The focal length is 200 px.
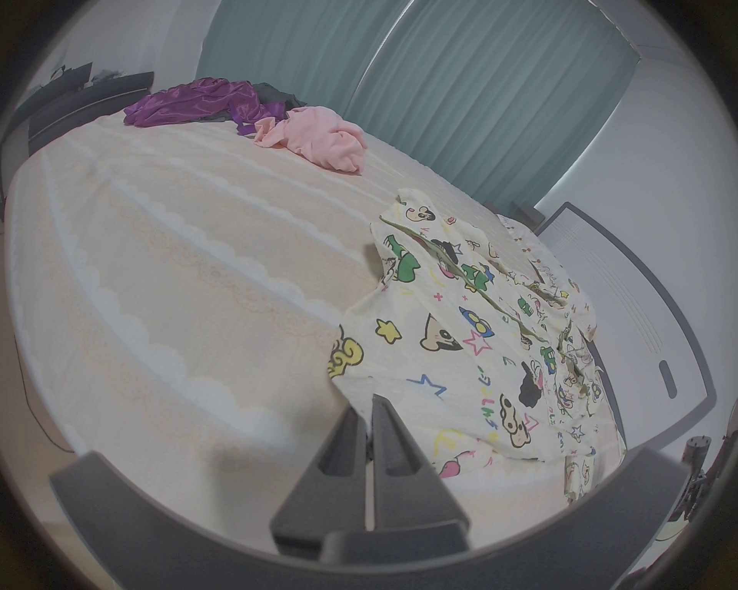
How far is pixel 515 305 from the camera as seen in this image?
0.975 ft

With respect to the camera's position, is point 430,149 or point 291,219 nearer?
point 291,219

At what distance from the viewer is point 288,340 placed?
106 mm

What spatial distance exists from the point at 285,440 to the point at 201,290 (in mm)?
94

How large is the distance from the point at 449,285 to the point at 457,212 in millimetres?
455

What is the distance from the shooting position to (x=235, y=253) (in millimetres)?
124

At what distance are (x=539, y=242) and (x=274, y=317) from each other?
115.5 centimetres

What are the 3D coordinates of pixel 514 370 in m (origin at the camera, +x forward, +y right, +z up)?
(0.158, 0.142, -0.073)

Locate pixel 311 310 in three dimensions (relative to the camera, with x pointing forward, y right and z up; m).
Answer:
(0.126, -0.036, -0.010)

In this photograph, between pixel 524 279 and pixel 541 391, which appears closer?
pixel 541 391

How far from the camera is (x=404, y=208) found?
0.281 metres

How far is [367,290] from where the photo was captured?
158 mm

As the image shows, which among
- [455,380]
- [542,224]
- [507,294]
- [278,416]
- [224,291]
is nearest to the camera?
[278,416]

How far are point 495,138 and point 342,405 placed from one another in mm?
1776

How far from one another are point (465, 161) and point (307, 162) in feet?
4.805

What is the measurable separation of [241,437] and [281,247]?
0.129 m

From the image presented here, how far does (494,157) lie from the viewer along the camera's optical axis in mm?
1137

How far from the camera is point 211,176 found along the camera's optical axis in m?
0.164

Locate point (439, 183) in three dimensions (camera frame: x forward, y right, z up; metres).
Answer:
(0.786, 0.324, 0.493)

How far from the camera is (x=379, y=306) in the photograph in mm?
143

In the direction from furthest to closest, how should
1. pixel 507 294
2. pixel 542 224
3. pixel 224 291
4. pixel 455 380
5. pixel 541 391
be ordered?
pixel 542 224 → pixel 507 294 → pixel 541 391 → pixel 455 380 → pixel 224 291

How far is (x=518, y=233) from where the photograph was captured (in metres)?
0.837
